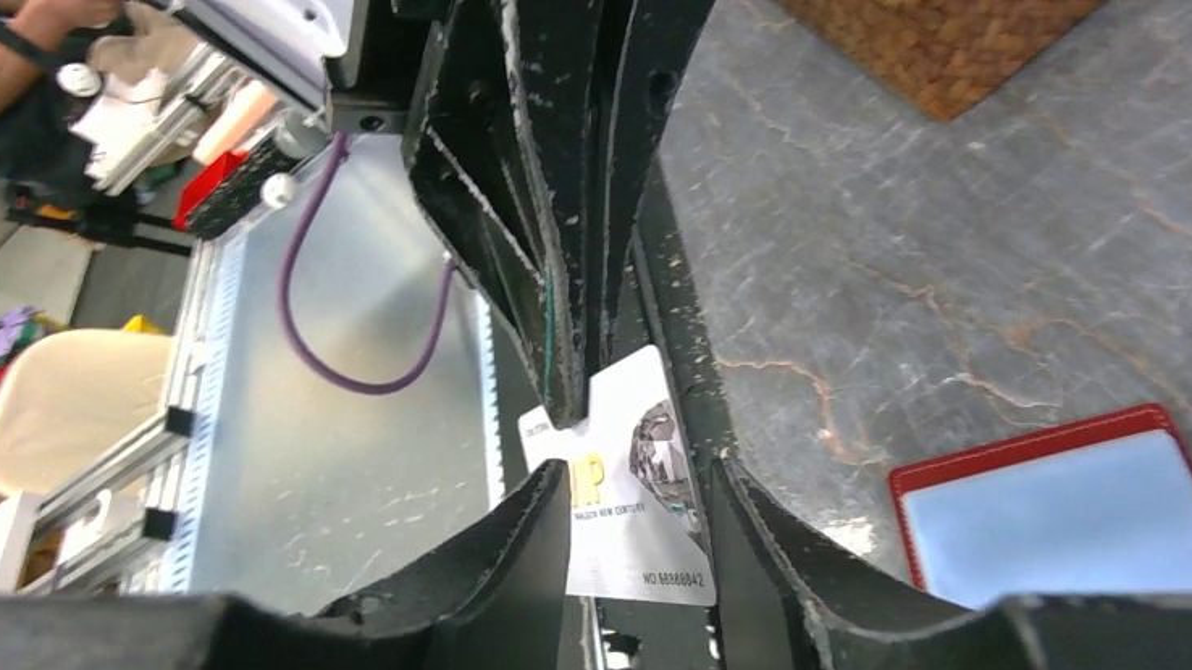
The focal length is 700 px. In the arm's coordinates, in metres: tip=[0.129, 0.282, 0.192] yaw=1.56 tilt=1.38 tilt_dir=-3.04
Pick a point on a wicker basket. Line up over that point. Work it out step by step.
Wicker basket: at (942, 47)
Spot straight below the gripper: (655, 478)
Gap right in the image ≈ 0.081 m
Gap up in the image ≈ 0.228 m
Image right, in the arm's axes = (cos(yaw), sin(yaw)) = (cos(1.56), sin(1.56)) = (0.011, 1.000)
Image up, in the arm's axes = (-sin(yaw), cos(yaw)) = (-1.000, 0.011)
Move = gap right × image right + gap up × image up = 0.081 × (0.011, 1.000) + 0.228 × (-1.000, 0.011) = (-0.227, 0.084) m
New position = tip + move = (0.129, 0.282) + (-0.227, 0.084) = (-0.098, 0.366) m
Distance to move = √((-0.227)² + 0.084²) = 0.242 m
Lined up already (within 0.02 m)? 0.242 ≥ 0.02, so no
